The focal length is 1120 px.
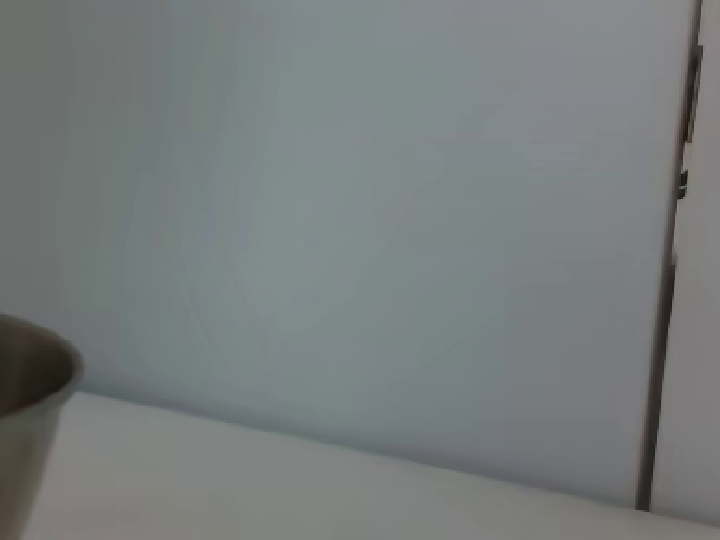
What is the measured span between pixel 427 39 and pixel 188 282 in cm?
18.7

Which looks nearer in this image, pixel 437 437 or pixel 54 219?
pixel 437 437

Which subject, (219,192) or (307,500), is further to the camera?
(219,192)

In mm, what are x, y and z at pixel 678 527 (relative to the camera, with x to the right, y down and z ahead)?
(138, 112, 504)

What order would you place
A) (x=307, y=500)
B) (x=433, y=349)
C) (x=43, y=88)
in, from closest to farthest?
(x=307, y=500) < (x=433, y=349) < (x=43, y=88)

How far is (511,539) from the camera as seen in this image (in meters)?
0.472

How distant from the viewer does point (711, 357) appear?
50.5 centimetres

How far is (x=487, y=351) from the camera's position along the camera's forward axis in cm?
54.8

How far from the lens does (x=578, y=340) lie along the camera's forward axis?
52.9 cm

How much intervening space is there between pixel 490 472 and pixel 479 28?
0.702ft

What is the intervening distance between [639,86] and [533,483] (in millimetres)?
193

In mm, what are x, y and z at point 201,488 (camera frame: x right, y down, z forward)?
(-69, 96, 493)

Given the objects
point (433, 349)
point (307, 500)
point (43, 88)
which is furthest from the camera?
point (43, 88)

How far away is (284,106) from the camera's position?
57.9 centimetres

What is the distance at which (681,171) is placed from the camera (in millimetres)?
503

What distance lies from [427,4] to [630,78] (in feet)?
0.340

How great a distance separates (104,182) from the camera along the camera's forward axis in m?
0.629

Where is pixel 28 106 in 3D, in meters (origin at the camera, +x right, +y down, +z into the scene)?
(-0.193, -0.095, 0.644)

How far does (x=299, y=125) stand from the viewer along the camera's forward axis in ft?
1.891

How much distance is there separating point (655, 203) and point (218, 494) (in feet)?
0.760

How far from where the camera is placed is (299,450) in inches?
22.13

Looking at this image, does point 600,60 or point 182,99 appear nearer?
point 600,60

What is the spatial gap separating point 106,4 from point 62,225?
129mm
